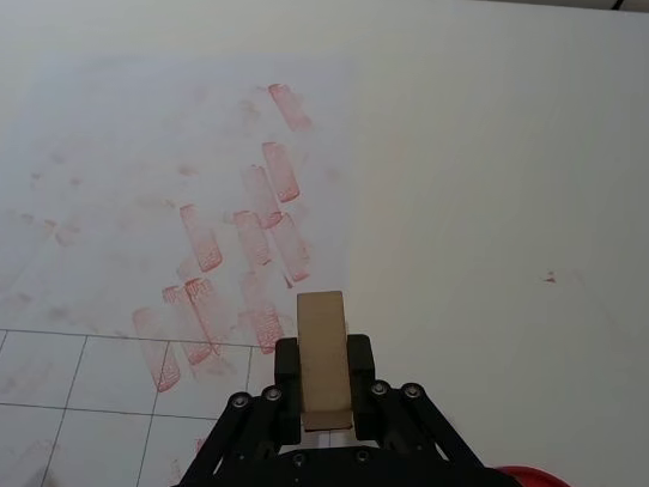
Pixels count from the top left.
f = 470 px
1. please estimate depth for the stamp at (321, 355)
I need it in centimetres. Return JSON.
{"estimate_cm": 16.7}
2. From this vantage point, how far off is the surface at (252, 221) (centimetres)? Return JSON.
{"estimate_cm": 24.6}
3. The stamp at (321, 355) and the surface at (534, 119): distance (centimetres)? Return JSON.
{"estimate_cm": 19.7}
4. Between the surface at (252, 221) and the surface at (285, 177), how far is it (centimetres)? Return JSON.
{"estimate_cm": 3.2}
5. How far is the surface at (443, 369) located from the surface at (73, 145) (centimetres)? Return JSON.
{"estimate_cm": 23.4}
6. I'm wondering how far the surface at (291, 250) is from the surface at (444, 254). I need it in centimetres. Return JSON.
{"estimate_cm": 7.7}
